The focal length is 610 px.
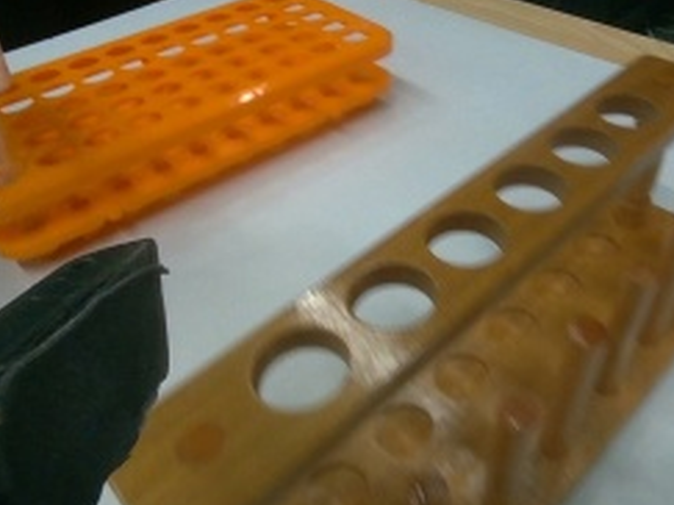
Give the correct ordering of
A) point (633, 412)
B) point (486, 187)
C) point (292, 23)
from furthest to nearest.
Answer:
point (292, 23), point (633, 412), point (486, 187)

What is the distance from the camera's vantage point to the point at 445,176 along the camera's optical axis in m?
0.33

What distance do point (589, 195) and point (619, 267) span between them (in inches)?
3.38

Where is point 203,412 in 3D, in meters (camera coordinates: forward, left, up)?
(0.138, 0.029, -0.035)

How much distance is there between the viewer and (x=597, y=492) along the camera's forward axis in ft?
0.64

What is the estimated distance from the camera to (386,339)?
0.14m

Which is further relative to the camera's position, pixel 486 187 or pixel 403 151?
pixel 403 151

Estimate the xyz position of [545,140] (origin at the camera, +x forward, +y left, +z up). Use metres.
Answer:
(0.197, -0.070, 0.038)

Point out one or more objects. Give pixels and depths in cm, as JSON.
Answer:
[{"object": "wooden rack", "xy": [475, 314], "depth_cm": 15.3}]

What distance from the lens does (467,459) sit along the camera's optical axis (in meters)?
0.19

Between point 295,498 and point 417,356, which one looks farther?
point 295,498

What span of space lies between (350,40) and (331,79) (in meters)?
0.03

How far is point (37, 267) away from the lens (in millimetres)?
313

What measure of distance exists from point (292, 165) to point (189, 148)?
0.06 m

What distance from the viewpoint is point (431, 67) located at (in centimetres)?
42.1

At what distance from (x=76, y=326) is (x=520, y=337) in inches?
7.40

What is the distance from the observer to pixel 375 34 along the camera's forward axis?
14.16 inches

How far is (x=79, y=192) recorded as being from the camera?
30.9 centimetres
